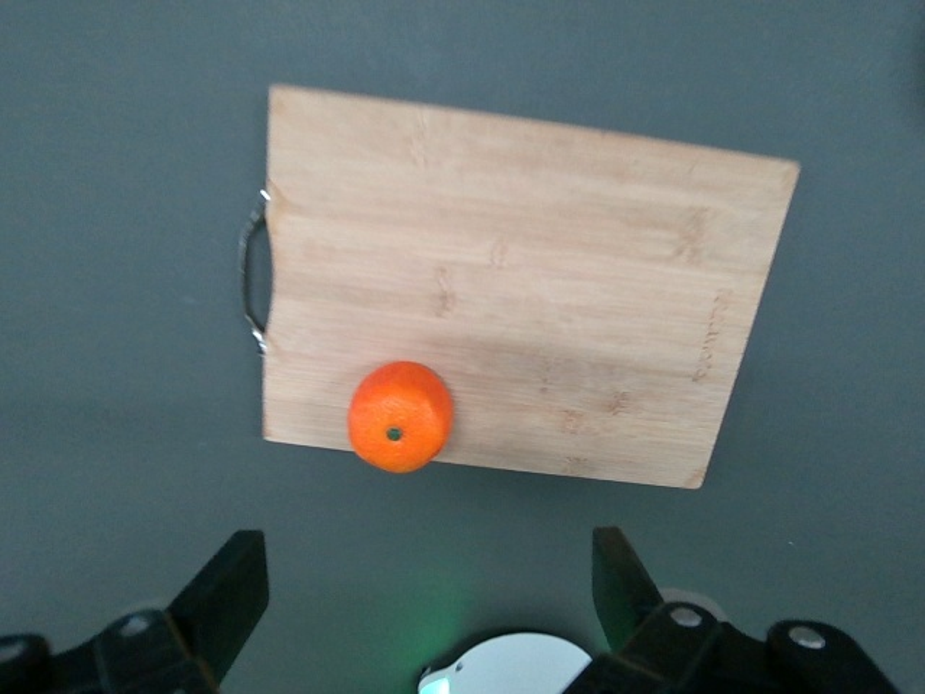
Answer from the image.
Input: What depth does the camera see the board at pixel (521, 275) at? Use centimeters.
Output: About 37.1 centimeters from the camera.
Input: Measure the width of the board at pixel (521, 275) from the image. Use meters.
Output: 0.327 meters, roughly.
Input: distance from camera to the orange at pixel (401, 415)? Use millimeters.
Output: Close to 348 millimeters.
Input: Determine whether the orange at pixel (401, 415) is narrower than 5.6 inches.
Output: yes
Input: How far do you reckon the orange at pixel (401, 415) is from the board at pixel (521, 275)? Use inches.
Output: Close to 4.7 inches.
